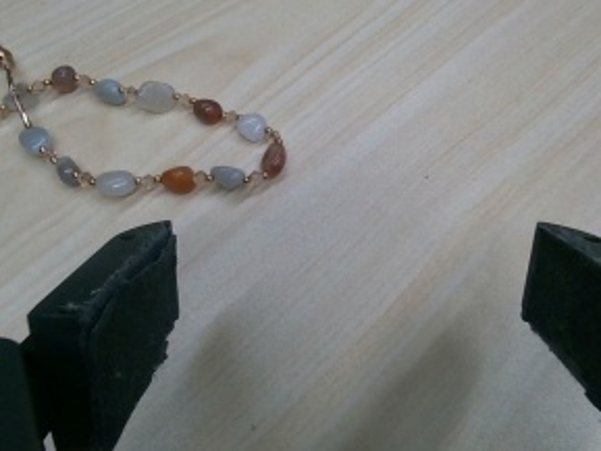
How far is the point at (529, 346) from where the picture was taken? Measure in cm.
11.3 centimetres.
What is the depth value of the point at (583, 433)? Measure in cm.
10.4 centimetres.
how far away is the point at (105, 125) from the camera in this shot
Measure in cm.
14.9 centimetres.
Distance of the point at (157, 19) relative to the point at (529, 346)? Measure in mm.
168 millimetres.
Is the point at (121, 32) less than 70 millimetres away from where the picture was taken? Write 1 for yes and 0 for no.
0
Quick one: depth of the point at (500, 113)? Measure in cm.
14.7 centimetres.
